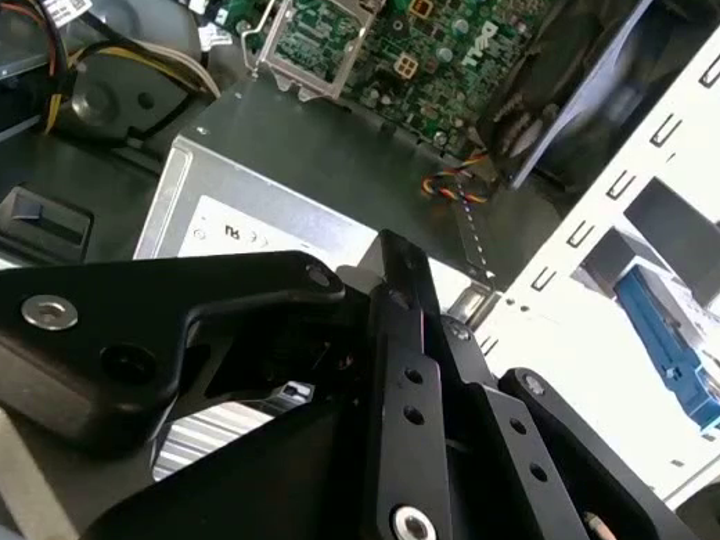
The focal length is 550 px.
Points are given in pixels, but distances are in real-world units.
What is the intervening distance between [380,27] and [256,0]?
7.0 centimetres

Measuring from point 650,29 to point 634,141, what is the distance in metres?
0.04

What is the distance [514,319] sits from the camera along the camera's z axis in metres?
0.22

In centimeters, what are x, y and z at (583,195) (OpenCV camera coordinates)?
(7.9, -2.6, 19.2)

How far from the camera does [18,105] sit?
28.2 centimetres

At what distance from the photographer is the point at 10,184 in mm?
274

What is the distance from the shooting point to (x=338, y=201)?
0.23 meters

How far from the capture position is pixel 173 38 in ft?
1.08

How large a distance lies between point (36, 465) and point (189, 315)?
0.03m

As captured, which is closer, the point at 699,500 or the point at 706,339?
the point at 706,339

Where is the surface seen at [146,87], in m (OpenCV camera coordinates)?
(-0.133, -0.113, 0.344)

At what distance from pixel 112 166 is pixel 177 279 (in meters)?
0.31

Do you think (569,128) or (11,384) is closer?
(11,384)

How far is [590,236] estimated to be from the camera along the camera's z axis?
0.20 meters

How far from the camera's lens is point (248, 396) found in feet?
0.34

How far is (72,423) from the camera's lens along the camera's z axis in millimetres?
65

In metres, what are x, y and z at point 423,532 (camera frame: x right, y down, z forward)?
(0.007, 0.030, 0.062)

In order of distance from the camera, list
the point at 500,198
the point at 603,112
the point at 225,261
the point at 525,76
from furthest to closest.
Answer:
1. the point at 500,198
2. the point at 525,76
3. the point at 603,112
4. the point at 225,261

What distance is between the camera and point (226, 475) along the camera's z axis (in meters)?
0.07

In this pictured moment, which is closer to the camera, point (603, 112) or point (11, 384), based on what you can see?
point (11, 384)

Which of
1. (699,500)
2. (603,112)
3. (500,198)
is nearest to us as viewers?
(603,112)

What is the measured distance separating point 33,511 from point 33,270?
32 mm

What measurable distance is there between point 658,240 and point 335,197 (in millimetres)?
199
